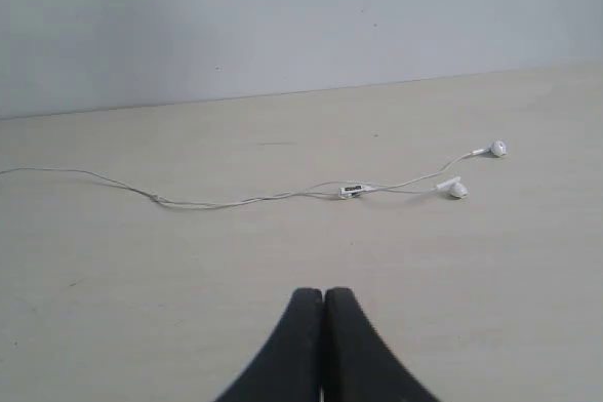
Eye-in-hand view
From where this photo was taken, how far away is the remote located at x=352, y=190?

48 centimetres.

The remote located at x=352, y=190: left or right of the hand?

Right.

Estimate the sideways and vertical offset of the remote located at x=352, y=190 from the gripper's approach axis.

Right 3 centimetres, down 10 centimetres.

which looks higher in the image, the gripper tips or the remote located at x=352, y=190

The remote located at x=352, y=190.

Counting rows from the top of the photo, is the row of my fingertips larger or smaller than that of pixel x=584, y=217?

Larger.

